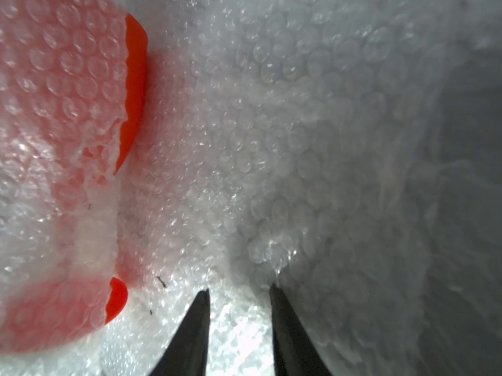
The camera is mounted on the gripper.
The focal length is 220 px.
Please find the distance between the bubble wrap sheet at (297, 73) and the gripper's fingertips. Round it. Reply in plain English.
Straight-line range from the fingertips to the bubble wrap sheet at (297, 73): 9 cm.
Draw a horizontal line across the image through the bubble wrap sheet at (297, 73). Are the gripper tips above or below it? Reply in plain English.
In the image, the gripper tips are below the bubble wrap sheet at (297, 73).
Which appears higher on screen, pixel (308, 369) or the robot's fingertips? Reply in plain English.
In the image, the robot's fingertips appear higher than pixel (308, 369).
